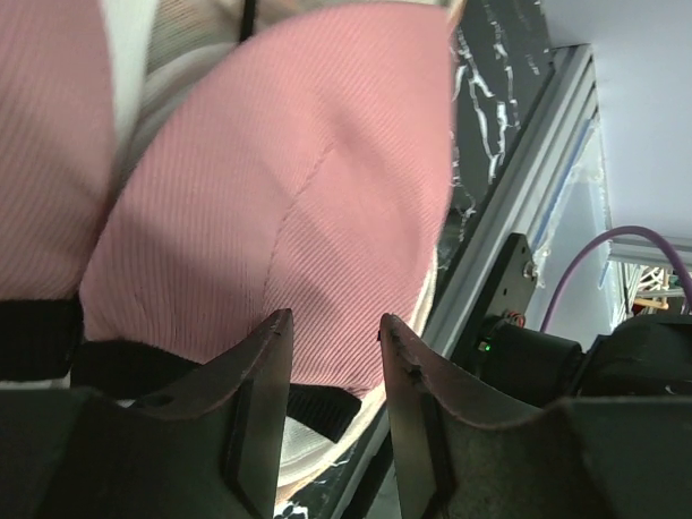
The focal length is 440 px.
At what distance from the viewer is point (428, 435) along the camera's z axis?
2.80 inches

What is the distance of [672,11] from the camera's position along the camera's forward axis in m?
0.365

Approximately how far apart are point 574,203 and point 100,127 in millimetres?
456

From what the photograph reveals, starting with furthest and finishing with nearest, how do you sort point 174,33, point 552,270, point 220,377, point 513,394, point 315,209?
1. point 552,270
2. point 513,394
3. point 315,209
4. point 174,33
5. point 220,377

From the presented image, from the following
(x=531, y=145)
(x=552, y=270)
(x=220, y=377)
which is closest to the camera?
(x=220, y=377)

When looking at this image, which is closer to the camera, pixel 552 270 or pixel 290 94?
pixel 290 94

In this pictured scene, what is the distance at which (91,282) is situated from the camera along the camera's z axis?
106 millimetres

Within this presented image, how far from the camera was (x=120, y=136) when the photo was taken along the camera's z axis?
105mm

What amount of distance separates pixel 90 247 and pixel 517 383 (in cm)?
26.2

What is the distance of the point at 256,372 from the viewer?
8.9 cm

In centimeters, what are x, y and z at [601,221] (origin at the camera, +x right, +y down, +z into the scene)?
(31.5, -4.7, 54.1)

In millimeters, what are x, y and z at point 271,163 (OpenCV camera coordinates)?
(-22, -28, 130)

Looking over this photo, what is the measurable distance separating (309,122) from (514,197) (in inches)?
10.27

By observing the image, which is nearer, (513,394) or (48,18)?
(48,18)

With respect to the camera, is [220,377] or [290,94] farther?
[290,94]

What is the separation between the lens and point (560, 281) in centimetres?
41.5

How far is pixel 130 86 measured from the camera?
0.106 m

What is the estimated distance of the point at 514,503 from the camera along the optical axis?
4.5cm

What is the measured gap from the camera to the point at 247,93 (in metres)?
0.117

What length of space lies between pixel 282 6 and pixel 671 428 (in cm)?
16.2

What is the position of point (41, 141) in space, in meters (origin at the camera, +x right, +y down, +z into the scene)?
(-0.063, -0.024, 0.090)

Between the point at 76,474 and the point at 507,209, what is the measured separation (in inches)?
13.71

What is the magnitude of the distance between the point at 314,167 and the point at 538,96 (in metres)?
0.317
